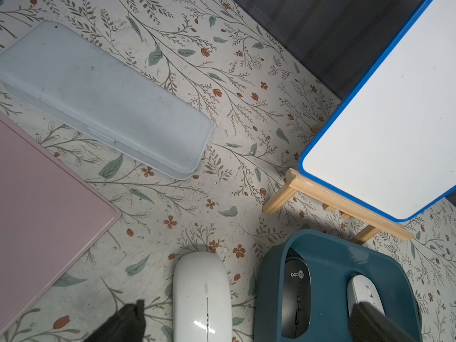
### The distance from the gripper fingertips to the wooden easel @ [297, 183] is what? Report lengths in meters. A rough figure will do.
0.18

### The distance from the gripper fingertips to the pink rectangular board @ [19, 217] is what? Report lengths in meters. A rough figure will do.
0.22

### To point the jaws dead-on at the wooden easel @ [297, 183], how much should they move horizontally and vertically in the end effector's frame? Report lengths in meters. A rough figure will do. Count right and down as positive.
(0.06, 0.02)

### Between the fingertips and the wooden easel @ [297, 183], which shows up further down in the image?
the fingertips

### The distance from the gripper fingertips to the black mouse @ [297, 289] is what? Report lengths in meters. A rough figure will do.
0.20

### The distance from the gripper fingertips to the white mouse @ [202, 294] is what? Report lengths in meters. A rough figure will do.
0.14

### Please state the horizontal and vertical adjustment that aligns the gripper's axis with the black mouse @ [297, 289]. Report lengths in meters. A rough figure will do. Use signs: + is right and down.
(0.07, 0.14)

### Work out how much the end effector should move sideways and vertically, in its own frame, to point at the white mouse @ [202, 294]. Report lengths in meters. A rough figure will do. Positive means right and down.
(-0.04, 0.10)

